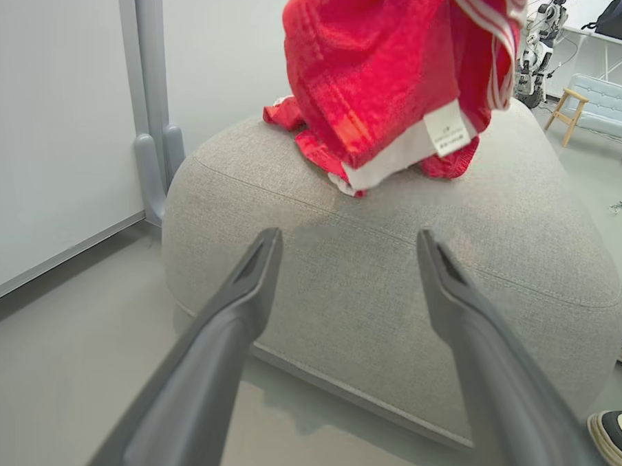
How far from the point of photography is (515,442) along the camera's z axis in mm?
52

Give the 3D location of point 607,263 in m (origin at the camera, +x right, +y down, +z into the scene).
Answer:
(0.324, 0.034, 0.333)

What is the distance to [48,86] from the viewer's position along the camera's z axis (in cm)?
47.1

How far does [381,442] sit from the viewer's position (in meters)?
0.484

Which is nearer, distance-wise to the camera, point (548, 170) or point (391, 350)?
point (391, 350)

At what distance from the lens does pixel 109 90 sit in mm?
552

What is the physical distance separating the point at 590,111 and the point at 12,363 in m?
2.952

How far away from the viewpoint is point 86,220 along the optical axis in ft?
2.000

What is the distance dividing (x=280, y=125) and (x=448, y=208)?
233 mm

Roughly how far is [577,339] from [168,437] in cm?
37.1

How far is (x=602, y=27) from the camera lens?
8.595ft

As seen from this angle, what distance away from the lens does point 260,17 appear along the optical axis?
78.5cm

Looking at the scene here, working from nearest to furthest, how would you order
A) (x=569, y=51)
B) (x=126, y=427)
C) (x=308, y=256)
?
(x=126, y=427) < (x=308, y=256) < (x=569, y=51)

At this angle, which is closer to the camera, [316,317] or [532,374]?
[532,374]

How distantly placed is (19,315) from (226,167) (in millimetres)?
470

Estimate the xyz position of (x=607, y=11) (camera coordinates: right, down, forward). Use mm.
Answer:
(2630, -1978, 2582)

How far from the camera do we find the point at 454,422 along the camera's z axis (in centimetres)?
37.7

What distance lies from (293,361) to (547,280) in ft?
1.039

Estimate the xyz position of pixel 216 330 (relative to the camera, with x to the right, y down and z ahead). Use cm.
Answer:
(-1.9, 2.0, 7.3)

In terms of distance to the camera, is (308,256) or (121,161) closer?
(308,256)

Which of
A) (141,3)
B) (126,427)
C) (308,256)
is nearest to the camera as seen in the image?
(126,427)

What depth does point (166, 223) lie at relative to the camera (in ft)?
1.472

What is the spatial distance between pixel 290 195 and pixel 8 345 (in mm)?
513
